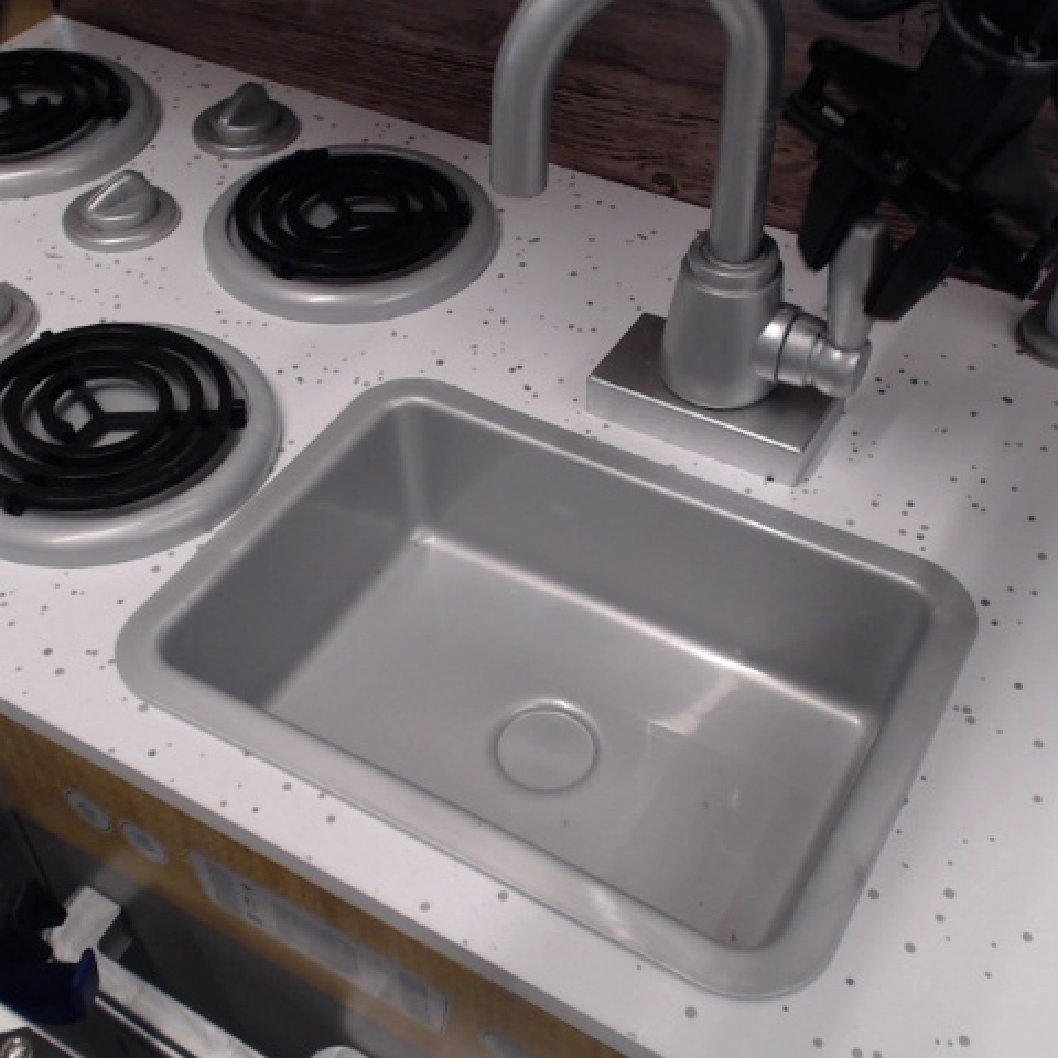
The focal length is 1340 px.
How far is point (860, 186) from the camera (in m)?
0.441
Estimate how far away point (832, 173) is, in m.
0.435
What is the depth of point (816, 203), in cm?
44.7
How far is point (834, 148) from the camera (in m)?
0.429
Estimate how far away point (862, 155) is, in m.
0.432
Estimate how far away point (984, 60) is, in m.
0.371
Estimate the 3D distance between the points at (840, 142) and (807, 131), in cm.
2.0
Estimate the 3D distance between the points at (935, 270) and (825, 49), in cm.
7.9
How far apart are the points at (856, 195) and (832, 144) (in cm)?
2.3
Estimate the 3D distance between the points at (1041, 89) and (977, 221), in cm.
4.2
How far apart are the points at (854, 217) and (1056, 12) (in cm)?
11.2
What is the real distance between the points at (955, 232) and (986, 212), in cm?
1.2
